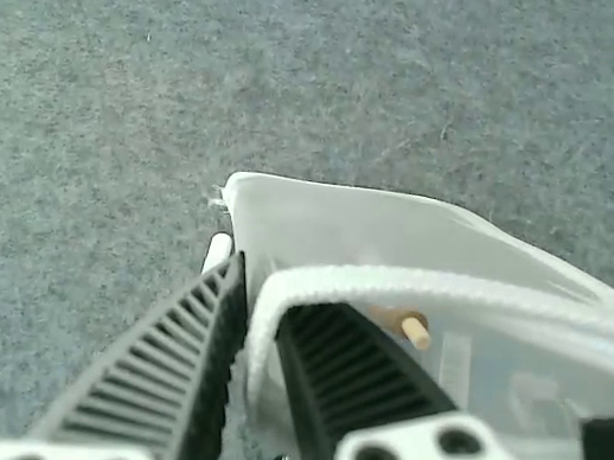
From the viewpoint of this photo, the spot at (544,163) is 31.6 centimeters away.
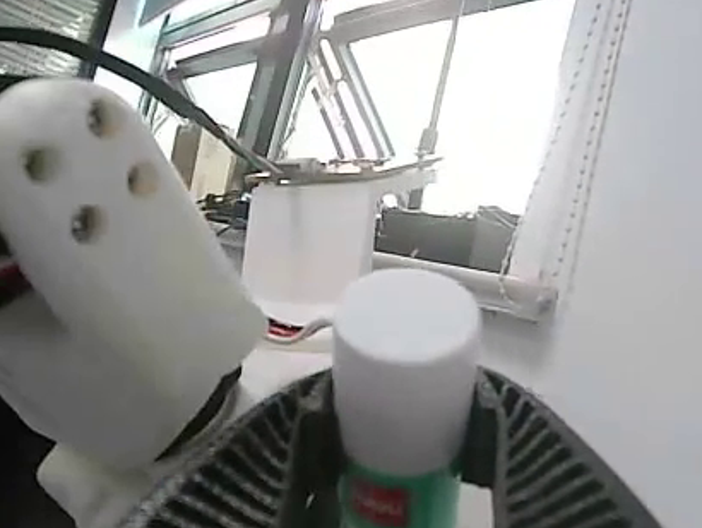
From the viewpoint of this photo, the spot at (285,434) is 11.0 centimeters away.
